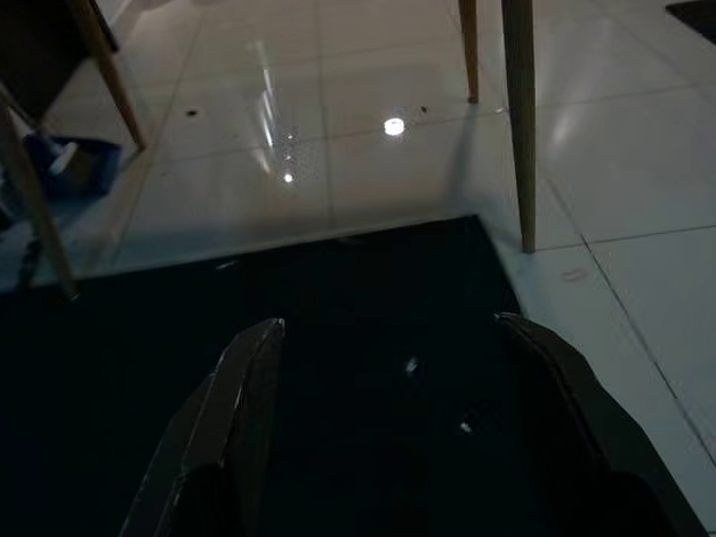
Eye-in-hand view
excess range of the spot at pixel (475, 253) relative to the spot at pixel (675, 339) ... 179 millimeters.
distance camera to the spot at pixel (314, 175) ... 1283 millimeters.
estimated depth of the spot at pixel (686, 265) ... 939 millimeters.
